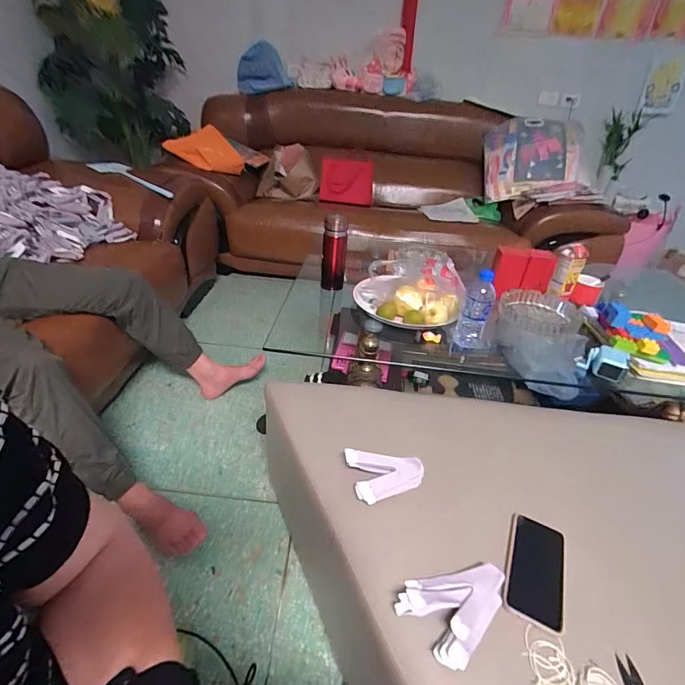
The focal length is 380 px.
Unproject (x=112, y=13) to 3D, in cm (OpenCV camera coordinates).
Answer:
(-109.5, -156.6, 180.1)

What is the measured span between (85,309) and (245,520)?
27.76 inches

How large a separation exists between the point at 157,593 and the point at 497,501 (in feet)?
2.068

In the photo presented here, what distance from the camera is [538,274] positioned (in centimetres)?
119.0

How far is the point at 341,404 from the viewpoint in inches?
33.70

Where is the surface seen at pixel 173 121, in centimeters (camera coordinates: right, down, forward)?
(-95.3, -124.5, 213.2)

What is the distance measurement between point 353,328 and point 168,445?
832mm

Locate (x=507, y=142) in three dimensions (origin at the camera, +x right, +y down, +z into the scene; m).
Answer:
(0.956, -1.159, 2.190)

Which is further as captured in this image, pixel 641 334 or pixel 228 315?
pixel 228 315

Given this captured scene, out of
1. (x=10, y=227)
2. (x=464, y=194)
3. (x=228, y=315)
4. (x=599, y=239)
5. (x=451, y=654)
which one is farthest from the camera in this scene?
(x=464, y=194)

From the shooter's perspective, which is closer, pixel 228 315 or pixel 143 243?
pixel 143 243

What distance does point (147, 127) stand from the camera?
7.491 feet

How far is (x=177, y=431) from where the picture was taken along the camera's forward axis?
1181mm

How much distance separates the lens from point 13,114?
4.641 ft

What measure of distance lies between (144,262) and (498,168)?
1.969 m

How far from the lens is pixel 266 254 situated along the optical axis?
6.605 ft

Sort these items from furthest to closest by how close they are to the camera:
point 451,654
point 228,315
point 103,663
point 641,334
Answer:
point 228,315, point 641,334, point 451,654, point 103,663

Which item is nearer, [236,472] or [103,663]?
[103,663]

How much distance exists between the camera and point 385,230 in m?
2.083

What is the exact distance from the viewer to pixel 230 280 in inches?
82.54

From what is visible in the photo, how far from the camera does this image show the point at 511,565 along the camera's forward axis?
0.555 metres

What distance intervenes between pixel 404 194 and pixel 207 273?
1331 millimetres

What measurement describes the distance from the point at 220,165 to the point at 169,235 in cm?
66.0
